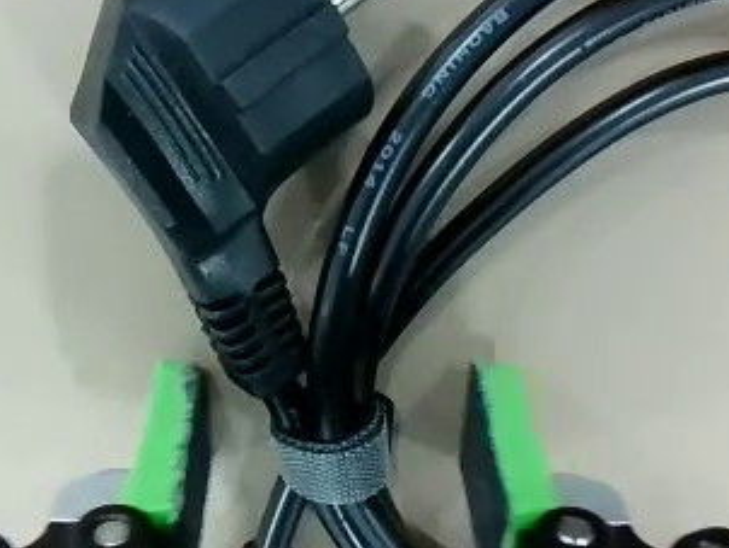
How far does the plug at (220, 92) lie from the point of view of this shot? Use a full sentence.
The plug at (220, 92) appears at a camera distance of 10.6 centimetres.

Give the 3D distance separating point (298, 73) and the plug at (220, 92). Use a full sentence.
The 3D distance between point (298, 73) and the plug at (220, 92) comes to 1.0 centimetres.

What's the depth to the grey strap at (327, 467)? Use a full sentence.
The distance from the camera to the grey strap at (327, 467) comes out to 13.5 centimetres.

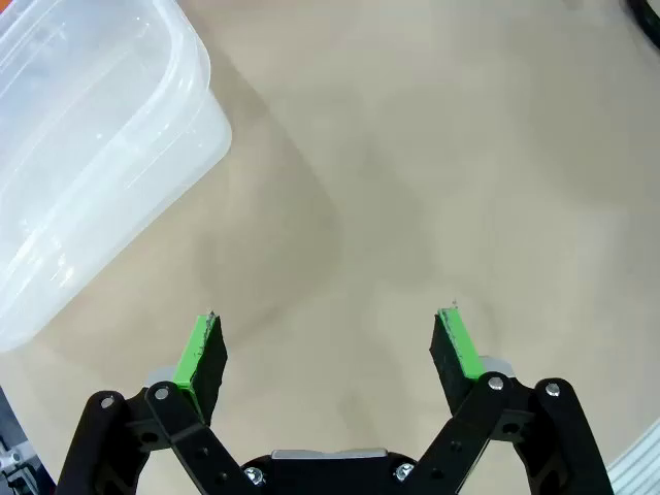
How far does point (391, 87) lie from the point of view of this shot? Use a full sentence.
Point (391, 87) appears at a camera distance of 24.4 centimetres.

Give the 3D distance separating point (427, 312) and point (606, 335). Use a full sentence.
The 3D distance between point (427, 312) and point (606, 335) comes to 14.6 centimetres.

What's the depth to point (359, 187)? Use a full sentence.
The distance from the camera to point (359, 187) comes out to 24.4 centimetres.

